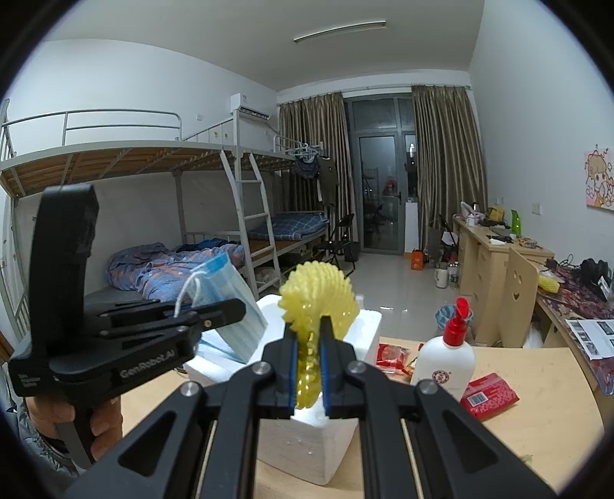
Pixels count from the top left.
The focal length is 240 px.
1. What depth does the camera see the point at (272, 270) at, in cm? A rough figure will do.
245 cm.
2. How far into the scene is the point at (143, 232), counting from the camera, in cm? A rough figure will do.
195 cm.
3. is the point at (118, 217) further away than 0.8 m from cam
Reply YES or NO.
YES.
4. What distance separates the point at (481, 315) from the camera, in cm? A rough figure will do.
129 cm.
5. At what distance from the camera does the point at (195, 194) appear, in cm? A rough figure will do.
252 cm.
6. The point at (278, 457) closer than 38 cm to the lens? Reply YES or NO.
YES.
